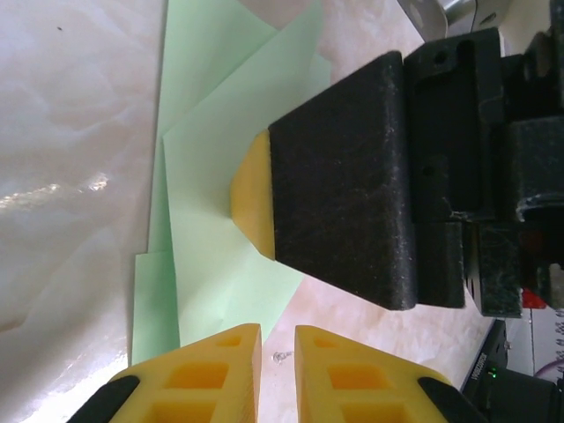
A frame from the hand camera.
1. Is the closest approach of the TCP's axis to the thin pale green paper sheet seen at (230, 286) within 1 centimetre?
no
